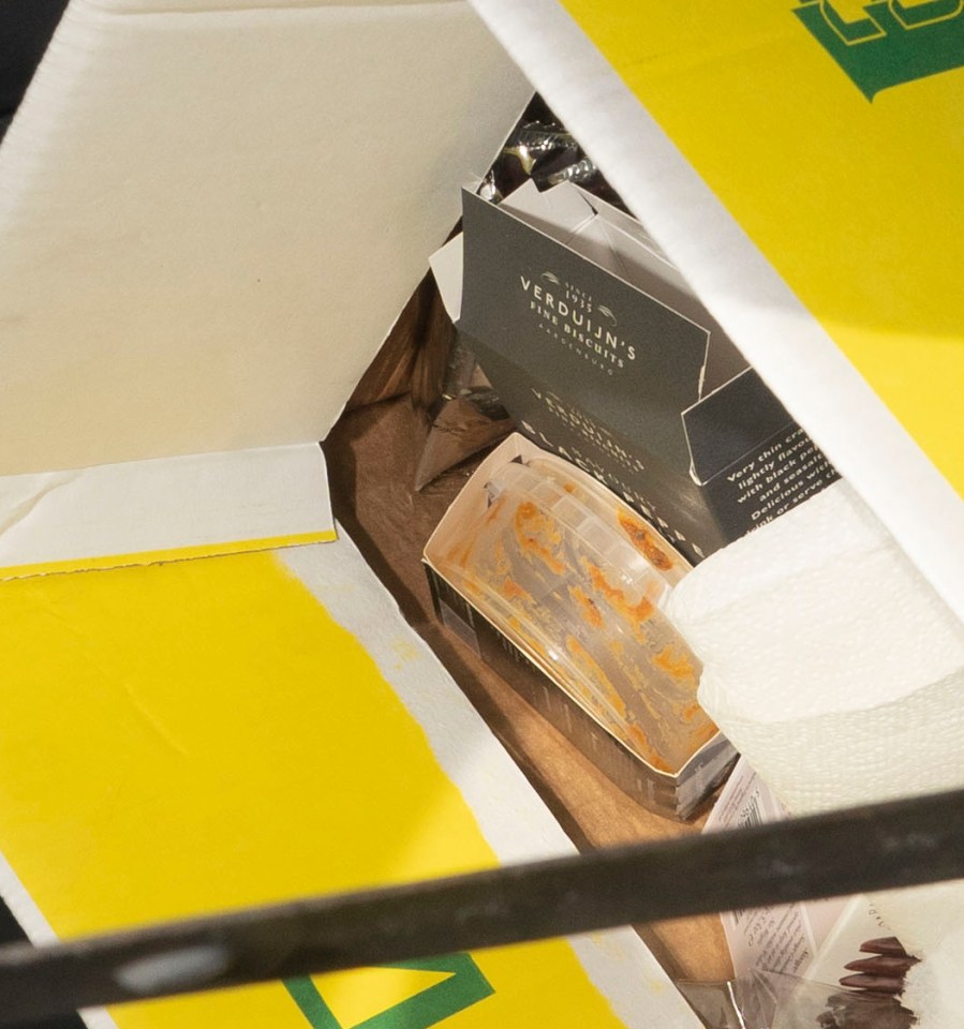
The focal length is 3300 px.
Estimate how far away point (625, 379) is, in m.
1.138
